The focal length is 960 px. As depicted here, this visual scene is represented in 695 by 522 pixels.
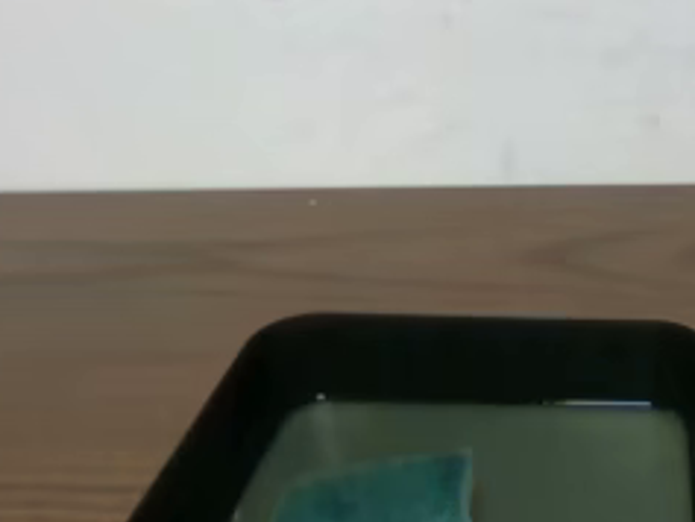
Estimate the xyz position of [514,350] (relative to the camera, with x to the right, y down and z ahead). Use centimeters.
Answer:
(6.9, 3.7, 38.7)

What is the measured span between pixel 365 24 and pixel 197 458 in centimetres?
30.7

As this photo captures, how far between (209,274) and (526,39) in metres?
0.22

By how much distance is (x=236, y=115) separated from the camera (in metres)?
0.62

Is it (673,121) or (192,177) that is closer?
(673,121)

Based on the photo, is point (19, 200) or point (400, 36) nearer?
point (400, 36)

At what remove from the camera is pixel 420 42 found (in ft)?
1.87

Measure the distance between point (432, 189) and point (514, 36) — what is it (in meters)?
0.11

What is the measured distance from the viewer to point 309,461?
386 millimetres

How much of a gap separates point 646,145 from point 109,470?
1.156ft

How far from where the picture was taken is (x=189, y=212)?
0.64m

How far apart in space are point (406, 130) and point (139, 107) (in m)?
0.17

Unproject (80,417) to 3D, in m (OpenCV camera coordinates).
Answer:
(-0.111, 0.068, 0.444)

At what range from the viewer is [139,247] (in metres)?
0.59

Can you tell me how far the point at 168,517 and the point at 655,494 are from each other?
0.17 m

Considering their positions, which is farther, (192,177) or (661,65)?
(192,177)

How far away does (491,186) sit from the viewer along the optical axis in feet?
1.99

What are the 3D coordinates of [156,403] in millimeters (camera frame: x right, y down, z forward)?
(-80, 63, 444)

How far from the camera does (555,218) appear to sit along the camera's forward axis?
560 mm

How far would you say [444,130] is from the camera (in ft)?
1.94

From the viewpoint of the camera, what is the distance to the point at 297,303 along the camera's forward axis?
1.672 ft
